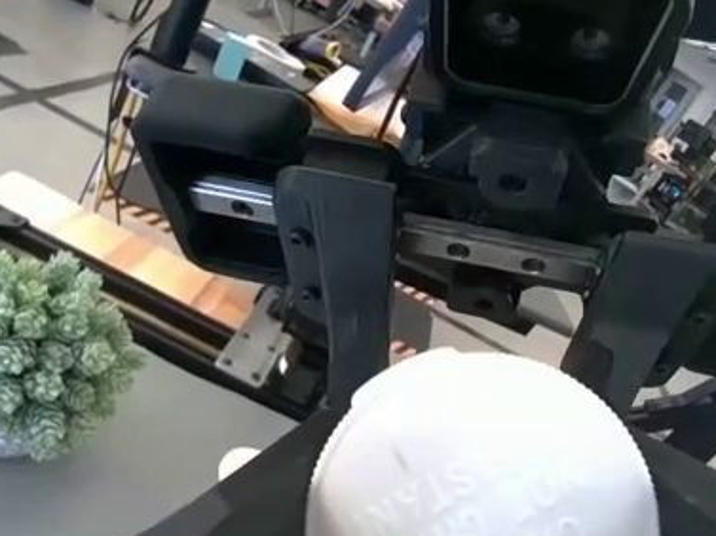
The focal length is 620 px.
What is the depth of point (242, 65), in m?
0.886
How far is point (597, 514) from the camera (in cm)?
7.4
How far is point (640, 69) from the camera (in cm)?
13.1
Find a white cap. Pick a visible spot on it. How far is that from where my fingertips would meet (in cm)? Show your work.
Where the fingertips would meet: at (463, 438), depth: about 11.0 cm
White cap: at (481, 506), depth: about 7.2 cm
Forward = object depth - fingertip depth = 7.2 - 11.0 = -3.8 cm
Right of the fingertips: about -0.1 cm
Down from the fingertips: about 0.2 cm
Total distance = sqrt(forward^2 + right^2 + down^2) = sqrt((-3.8)^2 + (-0.1)^2 + 0.2^2) = 3.8 cm
